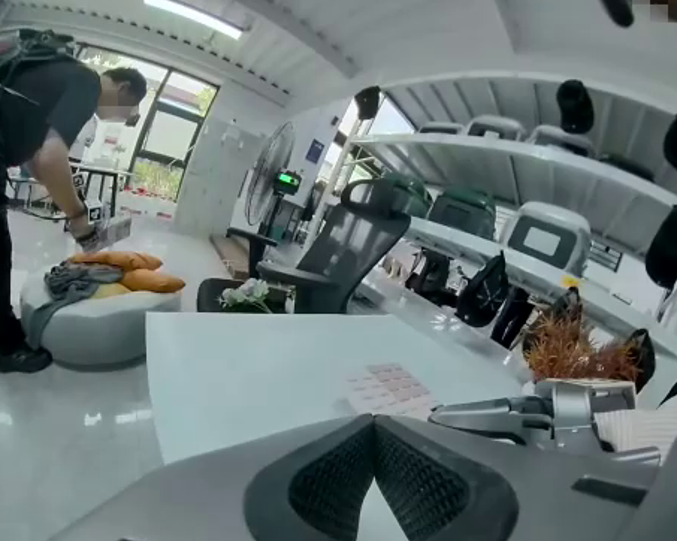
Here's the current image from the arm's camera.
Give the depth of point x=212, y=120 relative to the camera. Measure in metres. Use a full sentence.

The distance between the lens and point x=212, y=120 is 3.057 metres.

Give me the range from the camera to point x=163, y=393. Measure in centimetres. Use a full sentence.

Looking through the camera, point x=163, y=393 is about 16.7 centimetres away.

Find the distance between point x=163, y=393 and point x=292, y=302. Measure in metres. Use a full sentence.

The 3D distance between point x=163, y=393 and point x=292, y=302 comes to 0.782 metres.

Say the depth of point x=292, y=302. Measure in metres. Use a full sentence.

The camera is separated from point x=292, y=302 by 0.948 metres.

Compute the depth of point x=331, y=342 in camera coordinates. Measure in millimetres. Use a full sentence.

Seen from the camera, point x=331, y=342 lies at a depth of 366 millimetres.

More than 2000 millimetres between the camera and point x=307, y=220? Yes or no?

yes

